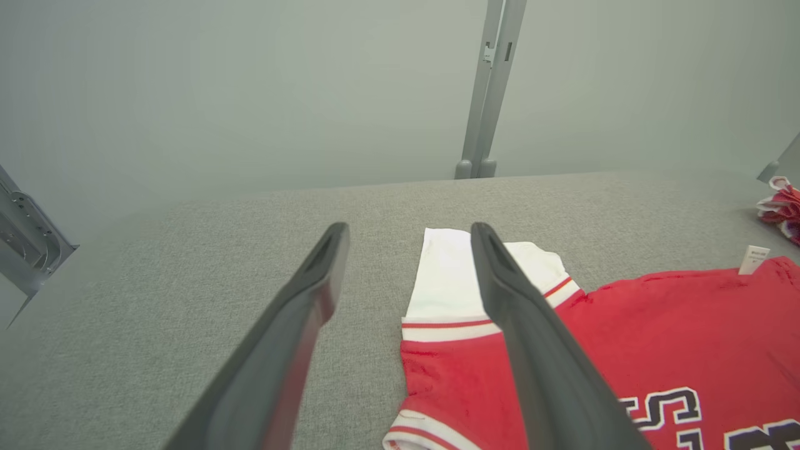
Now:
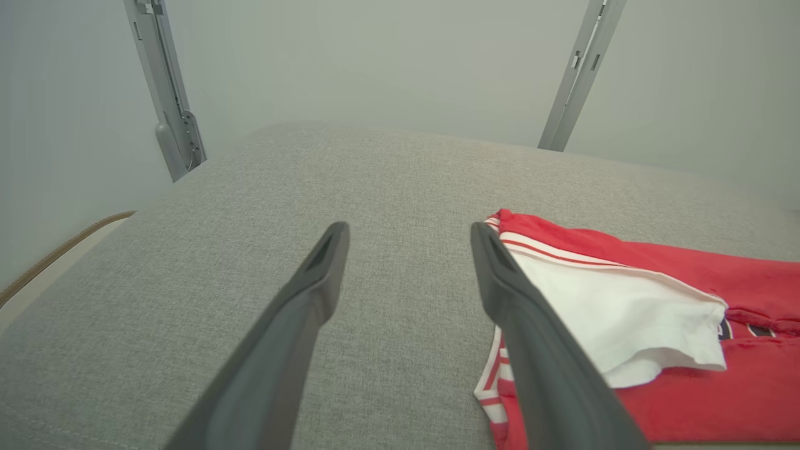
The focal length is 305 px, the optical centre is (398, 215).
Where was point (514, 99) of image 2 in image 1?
[427, 105]
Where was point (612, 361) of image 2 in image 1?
out of view
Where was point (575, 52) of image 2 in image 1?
[485, 43]
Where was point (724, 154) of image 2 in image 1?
[645, 124]
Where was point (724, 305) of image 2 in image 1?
out of view
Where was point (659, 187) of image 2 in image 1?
[606, 227]
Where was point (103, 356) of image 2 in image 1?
out of view
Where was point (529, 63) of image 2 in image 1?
[435, 63]
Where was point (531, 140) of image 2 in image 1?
[454, 146]
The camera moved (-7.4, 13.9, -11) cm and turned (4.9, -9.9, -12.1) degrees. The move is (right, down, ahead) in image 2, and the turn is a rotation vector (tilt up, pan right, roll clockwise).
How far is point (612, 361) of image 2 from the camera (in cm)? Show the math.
Match in image 1: out of view, so can't triangulate
Depth ≈ 16.0 cm
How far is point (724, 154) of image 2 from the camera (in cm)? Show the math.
Match in image 1: (645, 124)
Lens distortion: too large to triangulate
Depth ≈ 76.0 cm
